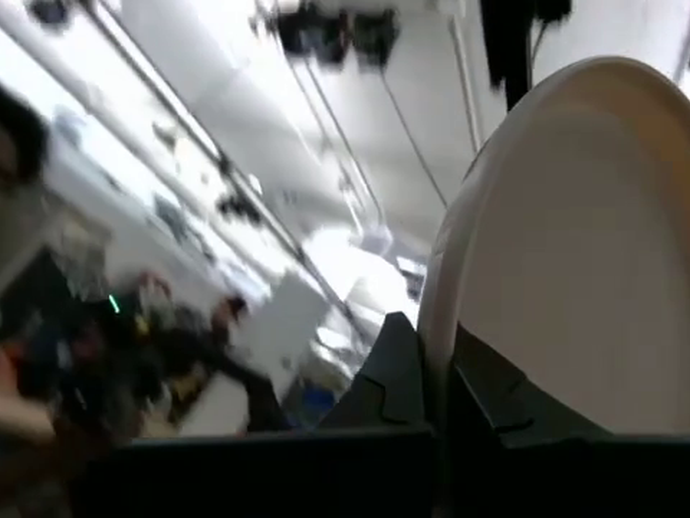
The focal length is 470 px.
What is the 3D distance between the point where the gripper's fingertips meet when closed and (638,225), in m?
0.116

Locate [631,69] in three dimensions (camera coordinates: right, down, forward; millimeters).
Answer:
(95, -63, 145)

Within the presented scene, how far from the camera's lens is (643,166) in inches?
6.69

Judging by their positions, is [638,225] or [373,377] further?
[638,225]

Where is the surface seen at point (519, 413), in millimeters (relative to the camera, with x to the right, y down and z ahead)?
(24, 21, 61)

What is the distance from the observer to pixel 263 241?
472.4cm

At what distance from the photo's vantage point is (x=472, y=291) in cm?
12.5

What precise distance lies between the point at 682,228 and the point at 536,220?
0.092 meters

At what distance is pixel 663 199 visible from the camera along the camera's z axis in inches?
6.96

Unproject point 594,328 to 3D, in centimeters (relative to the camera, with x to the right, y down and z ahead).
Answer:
(8.7, 2.4, 15.5)

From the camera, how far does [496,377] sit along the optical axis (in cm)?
7.2

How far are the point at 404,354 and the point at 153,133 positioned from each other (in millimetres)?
4378

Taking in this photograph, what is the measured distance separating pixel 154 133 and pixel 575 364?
4.342 m

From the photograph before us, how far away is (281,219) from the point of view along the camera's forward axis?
4.672m

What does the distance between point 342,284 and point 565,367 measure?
448.0cm

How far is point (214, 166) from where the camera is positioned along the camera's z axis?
4.295 meters

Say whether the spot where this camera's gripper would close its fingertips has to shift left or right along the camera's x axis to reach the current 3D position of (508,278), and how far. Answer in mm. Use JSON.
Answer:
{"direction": "right", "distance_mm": 26}

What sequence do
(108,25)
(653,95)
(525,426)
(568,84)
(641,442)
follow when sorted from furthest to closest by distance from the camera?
(108,25) → (653,95) → (568,84) → (525,426) → (641,442)

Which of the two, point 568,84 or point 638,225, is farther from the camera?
point 638,225

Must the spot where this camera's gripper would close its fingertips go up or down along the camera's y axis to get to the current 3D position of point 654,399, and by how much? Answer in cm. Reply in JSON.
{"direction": "down", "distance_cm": 3.5}

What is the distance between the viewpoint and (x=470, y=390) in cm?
7.0

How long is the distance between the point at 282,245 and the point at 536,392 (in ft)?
15.488

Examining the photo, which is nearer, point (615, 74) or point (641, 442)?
point (641, 442)

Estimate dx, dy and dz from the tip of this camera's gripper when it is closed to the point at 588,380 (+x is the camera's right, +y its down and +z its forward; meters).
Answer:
(0.062, 0.022, 0.044)

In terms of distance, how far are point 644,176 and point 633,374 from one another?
0.251 ft

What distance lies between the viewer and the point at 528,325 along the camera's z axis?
0.450ft

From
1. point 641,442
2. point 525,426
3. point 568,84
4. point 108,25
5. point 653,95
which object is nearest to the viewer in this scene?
point 641,442
